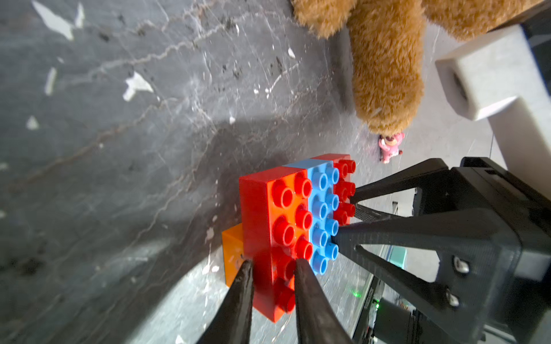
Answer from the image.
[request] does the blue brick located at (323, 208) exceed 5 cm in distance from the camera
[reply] Yep.
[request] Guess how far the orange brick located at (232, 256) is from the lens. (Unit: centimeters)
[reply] 10.5 cm.
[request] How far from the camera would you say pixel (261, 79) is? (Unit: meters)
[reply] 0.126 m.
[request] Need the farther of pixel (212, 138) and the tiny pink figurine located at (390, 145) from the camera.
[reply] The tiny pink figurine located at (390, 145).
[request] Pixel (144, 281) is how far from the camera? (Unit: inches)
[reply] 3.2 in.
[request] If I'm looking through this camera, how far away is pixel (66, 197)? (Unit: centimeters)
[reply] 6.3 cm.
